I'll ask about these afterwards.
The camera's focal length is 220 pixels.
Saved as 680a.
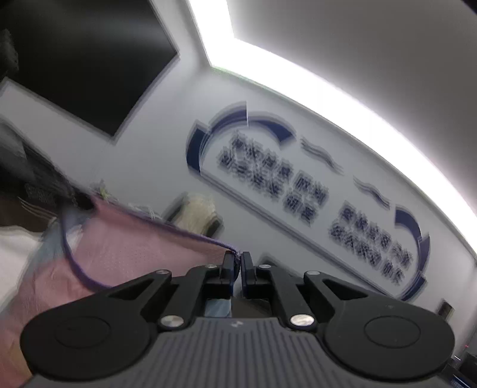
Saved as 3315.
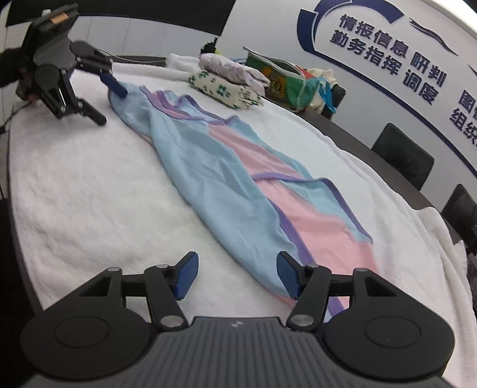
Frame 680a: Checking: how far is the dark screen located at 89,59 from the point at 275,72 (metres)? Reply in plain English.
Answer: It's about 2.28 metres.
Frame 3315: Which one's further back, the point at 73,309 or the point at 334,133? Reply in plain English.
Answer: It would be the point at 334,133.
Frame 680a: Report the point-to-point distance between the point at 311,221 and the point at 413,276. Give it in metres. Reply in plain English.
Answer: I'd say 1.87 metres.
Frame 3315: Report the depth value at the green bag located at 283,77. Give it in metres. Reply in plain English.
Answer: That's 0.68 metres.
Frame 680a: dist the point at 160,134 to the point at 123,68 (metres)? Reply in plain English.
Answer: About 1.18 metres apart.
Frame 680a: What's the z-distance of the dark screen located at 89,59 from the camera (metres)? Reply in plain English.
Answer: I'd say 1.41 metres.
